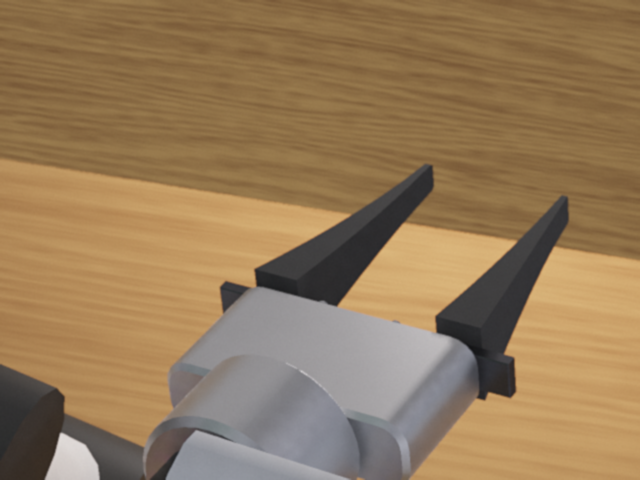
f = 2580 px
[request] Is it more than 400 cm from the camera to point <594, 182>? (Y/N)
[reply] N.
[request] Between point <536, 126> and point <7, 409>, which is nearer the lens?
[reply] Point <7, 409>.
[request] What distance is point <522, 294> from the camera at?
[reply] About 107.2 cm.
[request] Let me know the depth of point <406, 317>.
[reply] About 144.2 cm.
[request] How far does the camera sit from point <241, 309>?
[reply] About 104.6 cm.
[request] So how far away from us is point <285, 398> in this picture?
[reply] About 96.8 cm.
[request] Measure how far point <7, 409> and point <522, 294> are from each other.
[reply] About 23.8 cm.
